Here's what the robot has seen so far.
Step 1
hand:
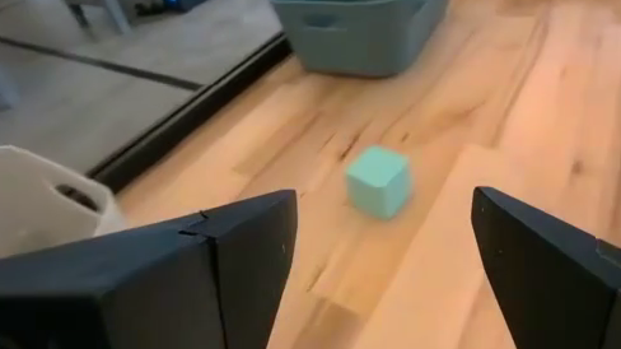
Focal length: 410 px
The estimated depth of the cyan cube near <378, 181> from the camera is 24.4 centimetres.
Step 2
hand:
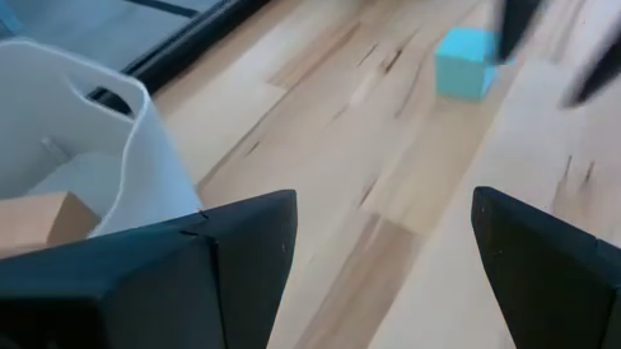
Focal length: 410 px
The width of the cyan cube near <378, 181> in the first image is 4.1 centimetres.
